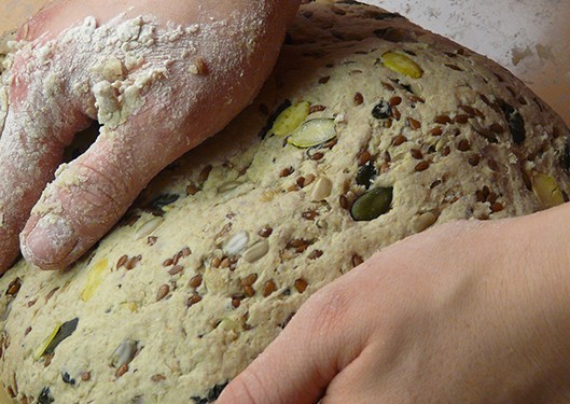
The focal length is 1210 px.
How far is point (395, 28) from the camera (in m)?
0.346
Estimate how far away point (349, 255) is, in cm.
29.6
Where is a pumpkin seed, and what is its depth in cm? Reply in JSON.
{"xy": [313, 133], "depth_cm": 31.4}
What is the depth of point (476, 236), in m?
0.262
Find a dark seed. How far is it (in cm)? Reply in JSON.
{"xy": [372, 204], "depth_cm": 30.2}
